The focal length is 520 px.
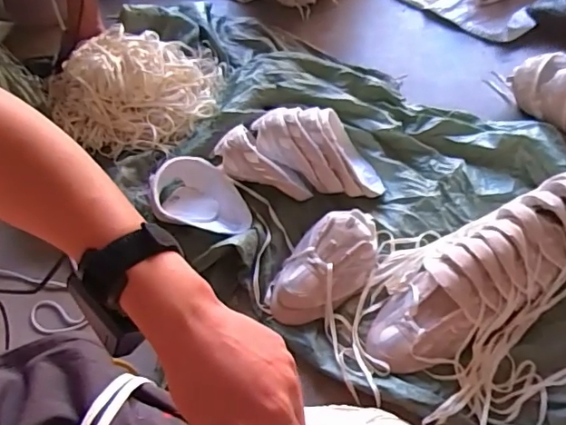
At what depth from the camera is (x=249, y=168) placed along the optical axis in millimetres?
1056

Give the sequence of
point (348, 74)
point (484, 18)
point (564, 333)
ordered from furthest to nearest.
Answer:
point (484, 18)
point (348, 74)
point (564, 333)

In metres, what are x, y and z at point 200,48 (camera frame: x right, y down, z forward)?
(-0.209, -0.418, 1.332)

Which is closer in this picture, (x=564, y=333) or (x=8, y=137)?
(x=8, y=137)

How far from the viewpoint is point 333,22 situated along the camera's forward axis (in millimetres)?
1491

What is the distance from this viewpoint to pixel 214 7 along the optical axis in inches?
58.52

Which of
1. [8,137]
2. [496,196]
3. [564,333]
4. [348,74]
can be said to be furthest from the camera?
[348,74]

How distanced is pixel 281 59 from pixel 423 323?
2.365 feet

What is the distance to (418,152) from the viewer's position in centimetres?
116.7

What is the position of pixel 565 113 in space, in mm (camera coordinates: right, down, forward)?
(664, -231, 1213)

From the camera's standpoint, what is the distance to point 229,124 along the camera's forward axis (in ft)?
3.770

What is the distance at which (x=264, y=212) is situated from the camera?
108.7 cm

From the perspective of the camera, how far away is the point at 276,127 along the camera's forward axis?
1070 millimetres

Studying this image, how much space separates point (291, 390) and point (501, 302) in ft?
2.092

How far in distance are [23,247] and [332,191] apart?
2.131 feet

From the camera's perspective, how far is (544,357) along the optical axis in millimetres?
926

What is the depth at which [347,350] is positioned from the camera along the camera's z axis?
0.941m

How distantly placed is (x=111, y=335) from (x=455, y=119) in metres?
1.029

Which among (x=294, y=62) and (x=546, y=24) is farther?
(x=546, y=24)

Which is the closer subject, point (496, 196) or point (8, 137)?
point (8, 137)

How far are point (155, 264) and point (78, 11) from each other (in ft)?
3.634

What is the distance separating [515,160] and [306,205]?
483 millimetres

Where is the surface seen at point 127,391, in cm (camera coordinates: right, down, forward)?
(-14.0, 16.1, 47.1)
